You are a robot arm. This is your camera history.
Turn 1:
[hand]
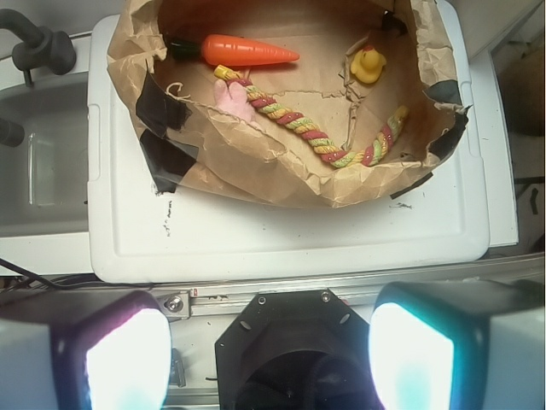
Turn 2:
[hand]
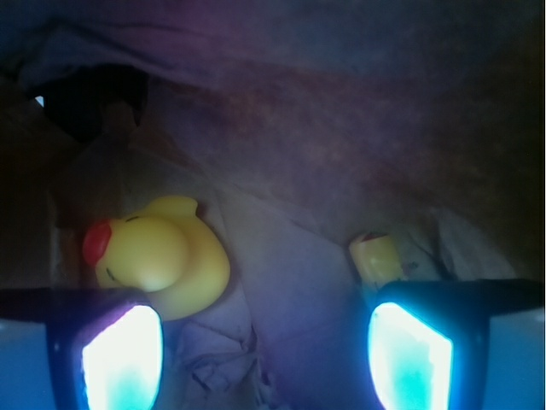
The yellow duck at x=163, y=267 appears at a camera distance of 7.0 centimetres.
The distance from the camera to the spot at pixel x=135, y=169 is 8.9 centimetres.
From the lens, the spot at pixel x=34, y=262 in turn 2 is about 7.8 centimetres away.
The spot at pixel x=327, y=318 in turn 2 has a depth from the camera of 8.3 centimetres.
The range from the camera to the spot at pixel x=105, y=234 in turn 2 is 7.2 centimetres.
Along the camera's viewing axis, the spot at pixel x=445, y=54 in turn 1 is 18.0 centimetres out.
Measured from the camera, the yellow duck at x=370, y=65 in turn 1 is 27.0 centimetres away.
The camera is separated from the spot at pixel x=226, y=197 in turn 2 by 9.0 centimetres.
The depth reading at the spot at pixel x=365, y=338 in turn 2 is 8.2 centimetres.
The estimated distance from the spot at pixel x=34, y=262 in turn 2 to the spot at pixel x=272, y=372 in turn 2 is 7.6 centimetres.
